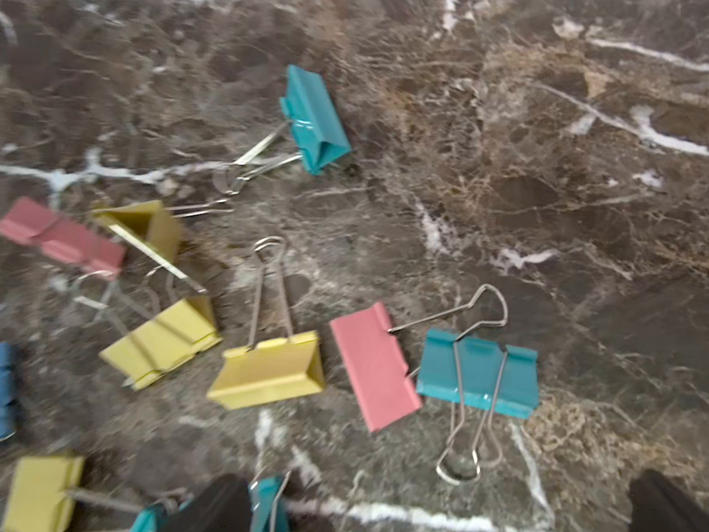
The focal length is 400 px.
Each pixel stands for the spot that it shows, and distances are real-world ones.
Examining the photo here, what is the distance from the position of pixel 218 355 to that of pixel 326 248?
0.258 feet

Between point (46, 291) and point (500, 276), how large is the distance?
10.82 inches

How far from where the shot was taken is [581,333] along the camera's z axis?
6.48 inches

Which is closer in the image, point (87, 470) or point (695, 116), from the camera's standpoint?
point (695, 116)

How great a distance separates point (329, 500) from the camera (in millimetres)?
191

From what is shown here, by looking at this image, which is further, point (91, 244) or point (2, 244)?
point (2, 244)

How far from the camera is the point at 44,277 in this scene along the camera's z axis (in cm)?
28.9

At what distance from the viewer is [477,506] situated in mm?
165

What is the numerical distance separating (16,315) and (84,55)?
0.175m

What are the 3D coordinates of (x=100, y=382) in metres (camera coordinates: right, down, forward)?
(-0.137, 0.062, 0.255)

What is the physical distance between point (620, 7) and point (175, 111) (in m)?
0.275

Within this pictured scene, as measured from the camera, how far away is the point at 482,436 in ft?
0.562

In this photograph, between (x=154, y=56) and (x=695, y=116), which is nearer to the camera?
(x=695, y=116)

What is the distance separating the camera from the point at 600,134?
0.182m

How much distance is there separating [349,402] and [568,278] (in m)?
0.120

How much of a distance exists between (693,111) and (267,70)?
24.5 centimetres

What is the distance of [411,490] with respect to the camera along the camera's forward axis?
17.8 centimetres

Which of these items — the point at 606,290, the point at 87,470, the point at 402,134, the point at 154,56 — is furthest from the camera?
the point at 154,56

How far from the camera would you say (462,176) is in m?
0.204

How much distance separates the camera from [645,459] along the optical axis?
0.144 metres

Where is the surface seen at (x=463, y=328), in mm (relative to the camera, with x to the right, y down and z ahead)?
(54, 29, 186)

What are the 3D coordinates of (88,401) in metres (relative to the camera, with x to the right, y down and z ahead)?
(-0.143, 0.071, 0.254)

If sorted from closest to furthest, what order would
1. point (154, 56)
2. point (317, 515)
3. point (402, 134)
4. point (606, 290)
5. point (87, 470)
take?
1. point (606, 290)
2. point (317, 515)
3. point (402, 134)
4. point (87, 470)
5. point (154, 56)
